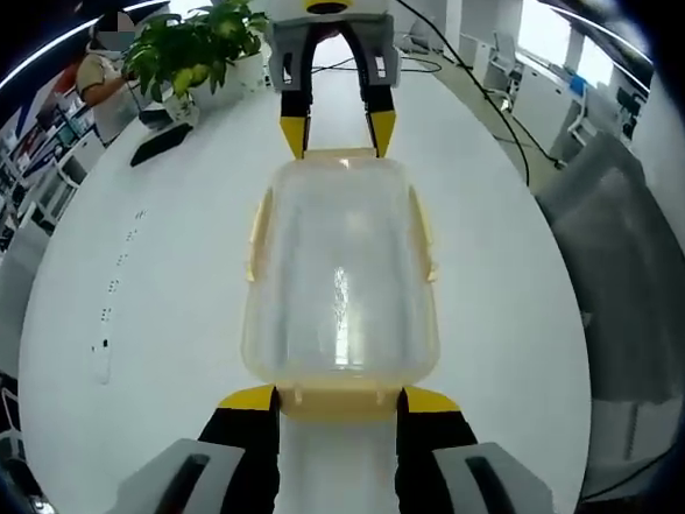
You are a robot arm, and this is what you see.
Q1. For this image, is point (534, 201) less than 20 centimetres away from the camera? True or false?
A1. false

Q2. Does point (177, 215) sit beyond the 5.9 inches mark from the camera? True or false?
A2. true

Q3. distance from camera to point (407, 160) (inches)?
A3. 12.1 inches

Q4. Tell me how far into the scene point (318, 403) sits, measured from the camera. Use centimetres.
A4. 10.1 centimetres

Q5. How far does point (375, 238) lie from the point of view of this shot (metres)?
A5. 0.205 metres

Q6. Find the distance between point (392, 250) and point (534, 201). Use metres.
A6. 0.259 metres

